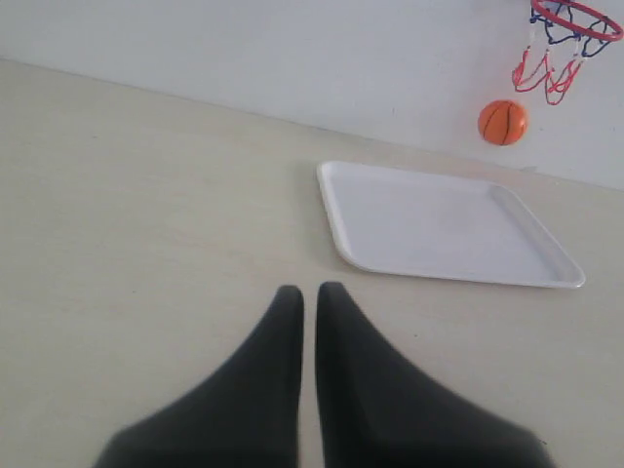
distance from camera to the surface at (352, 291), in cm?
About 41.5 cm

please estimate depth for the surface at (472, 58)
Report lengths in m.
About 0.639 m

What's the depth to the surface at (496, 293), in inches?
About 18.1 in

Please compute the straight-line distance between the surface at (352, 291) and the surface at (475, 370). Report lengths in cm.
About 11.4 cm

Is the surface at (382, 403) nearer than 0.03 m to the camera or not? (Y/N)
N

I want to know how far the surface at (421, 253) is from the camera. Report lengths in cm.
About 48.5 cm

